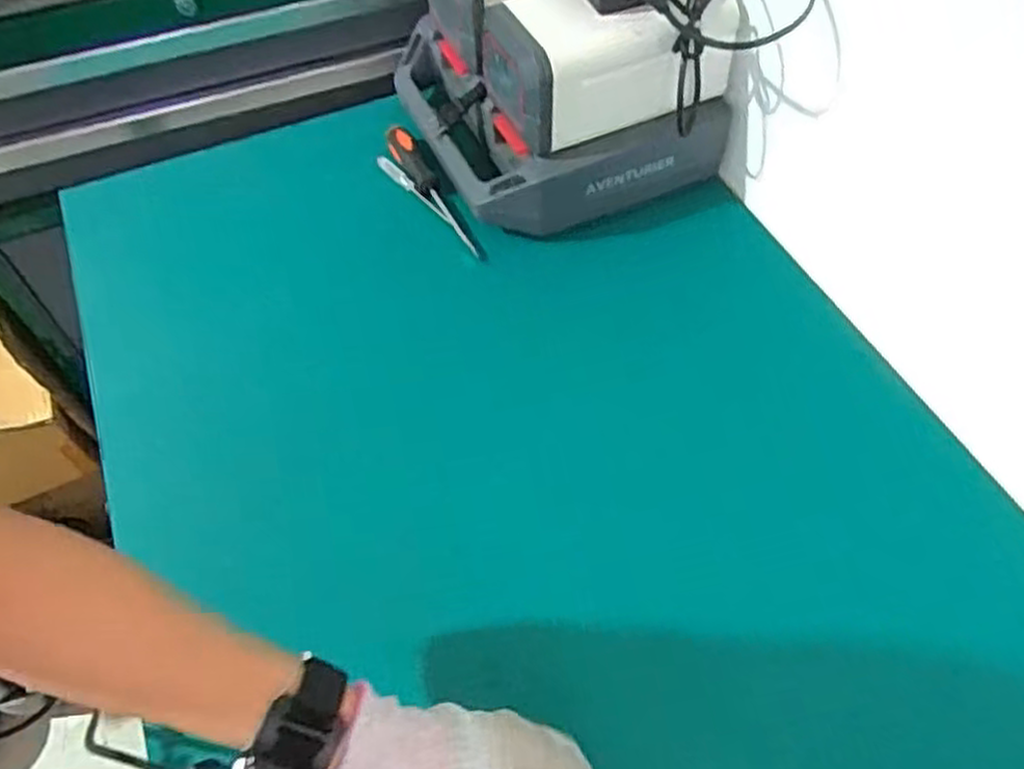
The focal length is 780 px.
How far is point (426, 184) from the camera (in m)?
0.731
